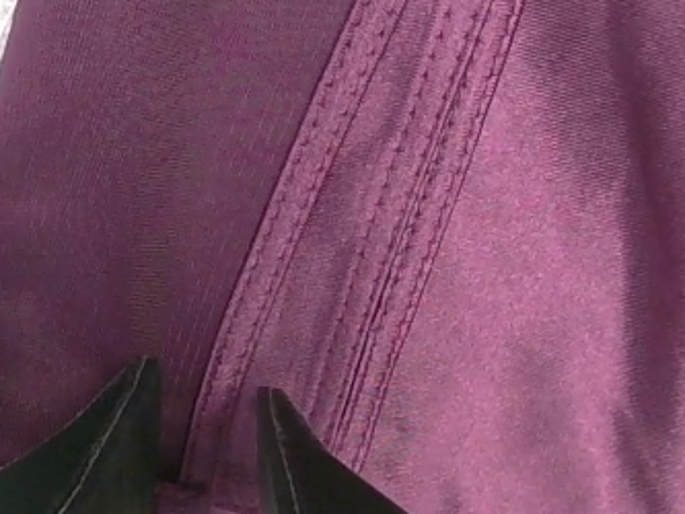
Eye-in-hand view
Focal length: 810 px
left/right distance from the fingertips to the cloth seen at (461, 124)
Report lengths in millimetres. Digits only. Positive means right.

47

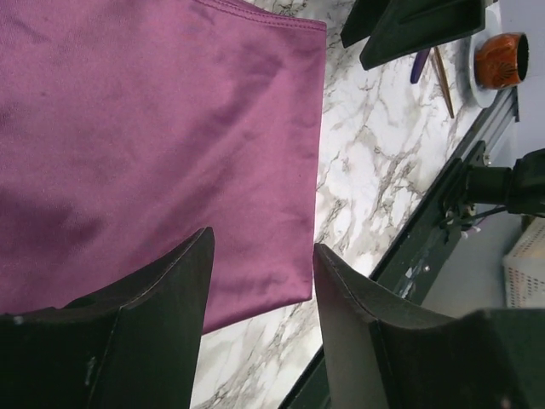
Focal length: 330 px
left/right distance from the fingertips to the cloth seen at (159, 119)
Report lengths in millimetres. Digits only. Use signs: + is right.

-67

